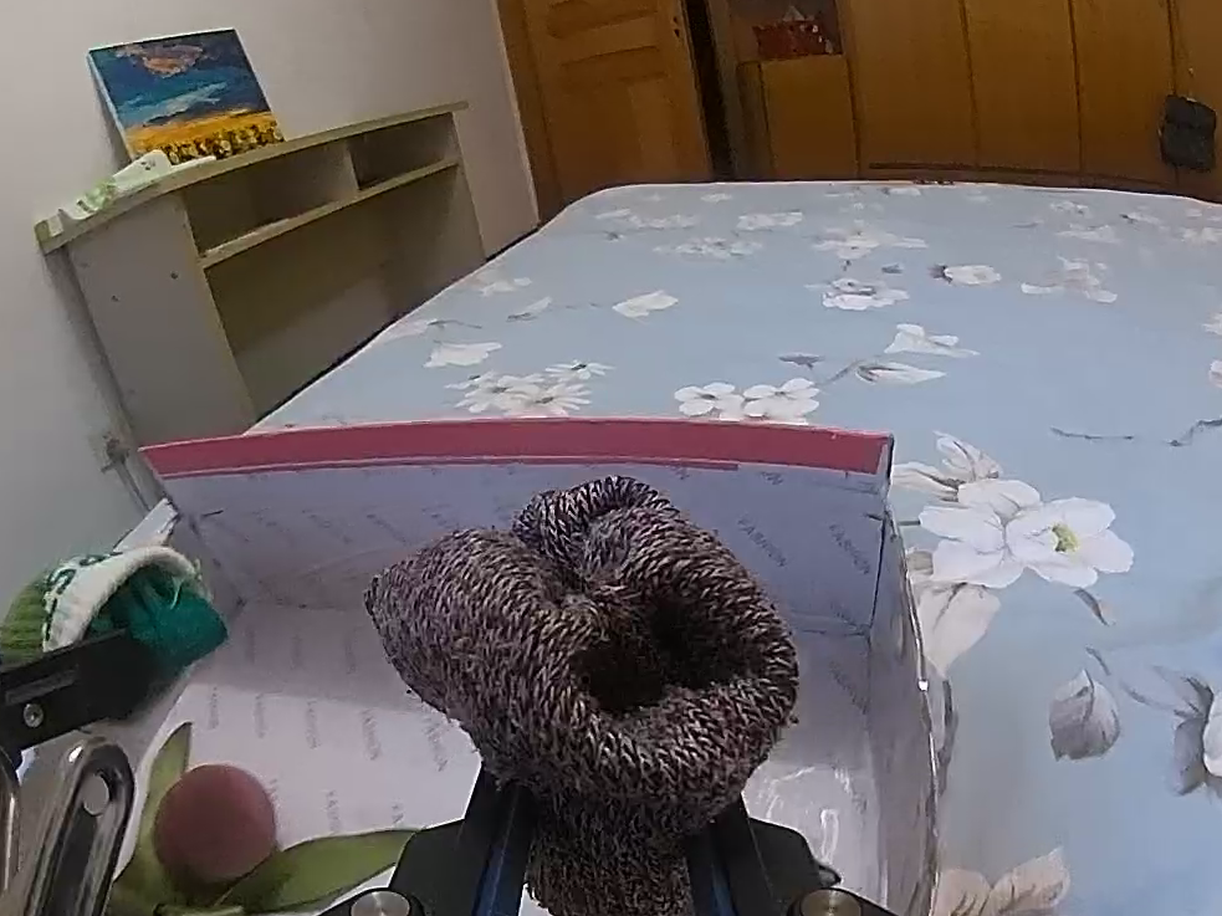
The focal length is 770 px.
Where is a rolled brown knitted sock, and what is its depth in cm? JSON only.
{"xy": [599, 655], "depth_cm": 10.0}
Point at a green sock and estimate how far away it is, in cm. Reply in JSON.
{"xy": [114, 605], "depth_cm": 16.7}
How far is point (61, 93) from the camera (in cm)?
101.2
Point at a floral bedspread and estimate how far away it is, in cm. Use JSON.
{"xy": [1171, 431], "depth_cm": 35.9}
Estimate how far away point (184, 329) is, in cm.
117.3
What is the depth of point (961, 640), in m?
0.243
